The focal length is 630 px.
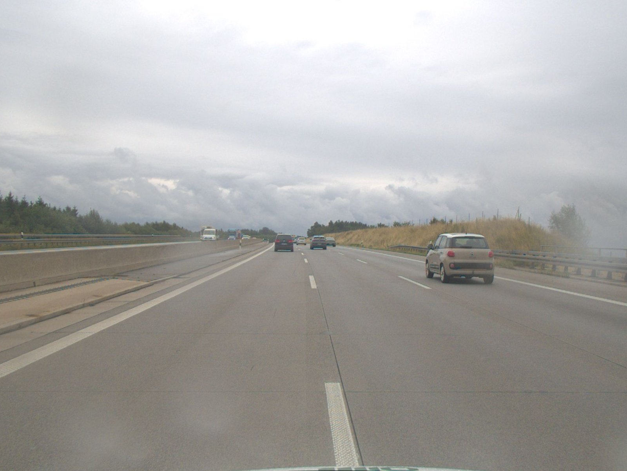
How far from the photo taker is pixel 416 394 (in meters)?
6.27

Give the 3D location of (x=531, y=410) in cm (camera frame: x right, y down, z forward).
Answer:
(196, 150, 564)

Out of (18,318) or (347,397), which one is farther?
(18,318)

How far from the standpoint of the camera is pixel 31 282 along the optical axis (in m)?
16.1

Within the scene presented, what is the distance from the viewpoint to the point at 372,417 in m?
5.47

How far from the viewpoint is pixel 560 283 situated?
21.5 metres

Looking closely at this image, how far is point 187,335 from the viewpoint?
9.80 metres

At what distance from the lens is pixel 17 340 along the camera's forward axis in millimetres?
9299

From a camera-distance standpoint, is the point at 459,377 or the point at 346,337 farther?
the point at 346,337

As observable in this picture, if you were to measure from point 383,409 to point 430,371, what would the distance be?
5.76ft

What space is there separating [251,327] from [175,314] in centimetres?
226

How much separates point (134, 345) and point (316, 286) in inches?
422

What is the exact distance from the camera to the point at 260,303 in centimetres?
1446

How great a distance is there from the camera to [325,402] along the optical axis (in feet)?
19.0

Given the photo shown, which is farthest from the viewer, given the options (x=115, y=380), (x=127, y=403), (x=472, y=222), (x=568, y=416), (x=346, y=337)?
(x=472, y=222)

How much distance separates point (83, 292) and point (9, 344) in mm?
6787

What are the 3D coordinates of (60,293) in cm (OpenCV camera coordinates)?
(-598, 129, 1521)

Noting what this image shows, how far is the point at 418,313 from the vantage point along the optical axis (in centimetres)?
1287

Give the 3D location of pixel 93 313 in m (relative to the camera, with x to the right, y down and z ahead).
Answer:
(-4.30, 1.45, 12.52)

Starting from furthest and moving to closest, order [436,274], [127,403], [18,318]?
[436,274], [18,318], [127,403]

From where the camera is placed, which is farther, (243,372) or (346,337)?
(346,337)

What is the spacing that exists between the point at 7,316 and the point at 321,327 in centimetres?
545

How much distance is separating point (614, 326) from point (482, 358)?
4511mm
